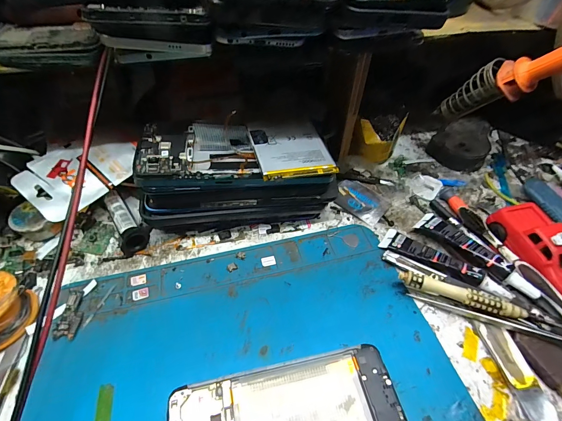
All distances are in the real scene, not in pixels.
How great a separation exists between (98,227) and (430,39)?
1.170 feet

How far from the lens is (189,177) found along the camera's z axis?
0.239m

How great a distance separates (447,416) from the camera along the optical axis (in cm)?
20.4

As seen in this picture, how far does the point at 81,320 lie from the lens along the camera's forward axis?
0.788 feet

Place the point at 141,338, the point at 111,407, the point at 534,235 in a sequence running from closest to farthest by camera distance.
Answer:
the point at 111,407
the point at 141,338
the point at 534,235

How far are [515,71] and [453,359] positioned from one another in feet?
0.810

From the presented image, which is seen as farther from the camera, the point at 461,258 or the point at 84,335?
the point at 461,258

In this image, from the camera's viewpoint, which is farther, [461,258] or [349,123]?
[349,123]

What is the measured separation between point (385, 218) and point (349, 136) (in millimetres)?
99

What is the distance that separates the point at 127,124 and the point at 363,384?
32.8 cm

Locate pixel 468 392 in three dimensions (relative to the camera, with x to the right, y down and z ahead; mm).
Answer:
(132, 128, 215)

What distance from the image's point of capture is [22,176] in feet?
0.922

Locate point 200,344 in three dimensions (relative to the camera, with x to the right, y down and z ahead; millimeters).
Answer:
(-61, 102, 232)

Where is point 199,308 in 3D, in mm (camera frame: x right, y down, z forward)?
(-66, 80, 249)

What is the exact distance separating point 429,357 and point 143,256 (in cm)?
25.3

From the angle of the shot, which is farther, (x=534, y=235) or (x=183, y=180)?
(x=534, y=235)

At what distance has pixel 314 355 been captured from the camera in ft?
0.740

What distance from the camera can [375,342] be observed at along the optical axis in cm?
23.5

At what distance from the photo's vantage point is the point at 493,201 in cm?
33.7

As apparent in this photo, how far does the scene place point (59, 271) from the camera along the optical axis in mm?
193

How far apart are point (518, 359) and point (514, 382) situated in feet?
0.061

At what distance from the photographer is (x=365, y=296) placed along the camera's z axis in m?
0.260

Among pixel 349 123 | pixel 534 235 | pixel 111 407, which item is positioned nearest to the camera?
pixel 111 407
